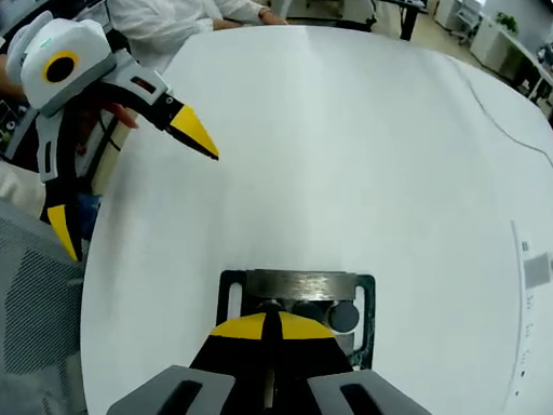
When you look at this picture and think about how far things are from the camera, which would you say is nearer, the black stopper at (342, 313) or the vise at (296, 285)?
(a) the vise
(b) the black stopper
(b) the black stopper
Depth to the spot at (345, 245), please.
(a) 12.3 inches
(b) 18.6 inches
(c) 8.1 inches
(c) 8.1 inches
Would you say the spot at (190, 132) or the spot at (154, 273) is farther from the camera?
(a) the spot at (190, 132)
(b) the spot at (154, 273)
(b) the spot at (154, 273)
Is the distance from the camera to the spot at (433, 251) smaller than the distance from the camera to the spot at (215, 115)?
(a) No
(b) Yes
(b) Yes
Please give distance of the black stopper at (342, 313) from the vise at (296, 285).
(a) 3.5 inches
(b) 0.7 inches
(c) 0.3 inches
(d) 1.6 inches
(d) 1.6 inches
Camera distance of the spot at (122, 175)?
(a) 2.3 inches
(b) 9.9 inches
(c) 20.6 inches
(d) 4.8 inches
(b) 9.9 inches
